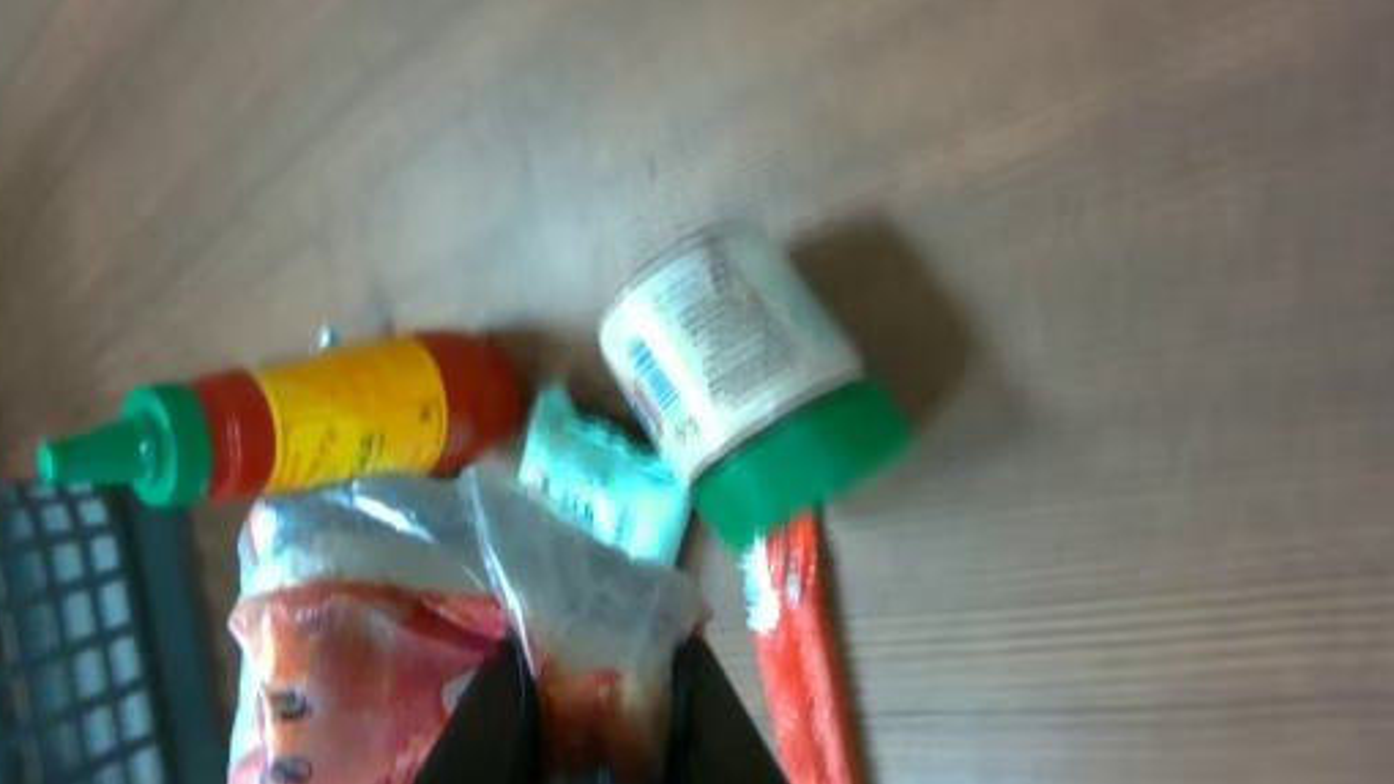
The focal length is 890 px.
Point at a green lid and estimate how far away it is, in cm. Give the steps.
Location: (837, 441)
Edges: (706, 518), (895, 408)
Size in the image = sqrt((895 - 706)^2 + (518 - 408)^2) = 219 px
Real size: about 6.3 cm
Depth = focal length * real size / size in the image = 890 * 6.3 / 219 = 25.6 cm
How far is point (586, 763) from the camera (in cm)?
7.9
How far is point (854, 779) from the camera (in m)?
0.301
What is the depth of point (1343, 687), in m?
0.220
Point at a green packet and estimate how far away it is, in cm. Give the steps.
Location: (589, 468)
Edges: (529, 427), (683, 537)
Size in the image = sqrt((683 - 529)^2 + (537 - 427)^2) = 189 px
Real size: about 7.5 cm
Depth = focal length * real size / size in the image = 890 * 7.5 / 189 = 35.3 cm
